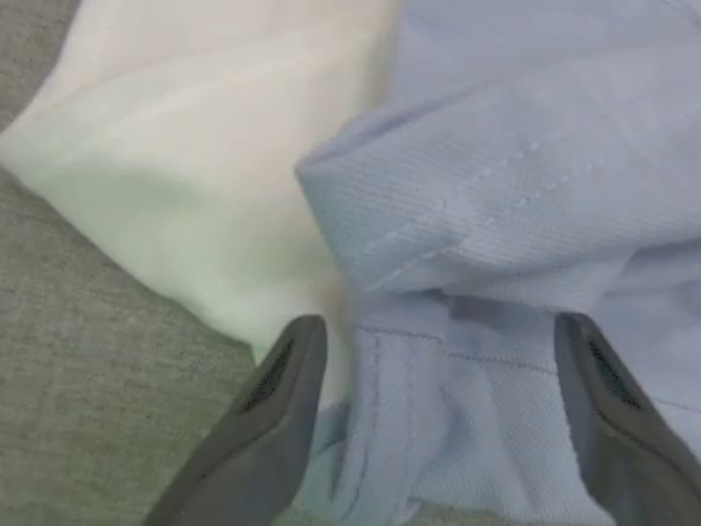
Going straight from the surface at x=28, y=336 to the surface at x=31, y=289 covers 0.9cm.
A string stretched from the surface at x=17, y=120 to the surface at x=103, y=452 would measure 6.3cm.
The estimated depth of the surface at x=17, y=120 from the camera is 11.7cm.
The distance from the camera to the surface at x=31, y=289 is 11.4cm.
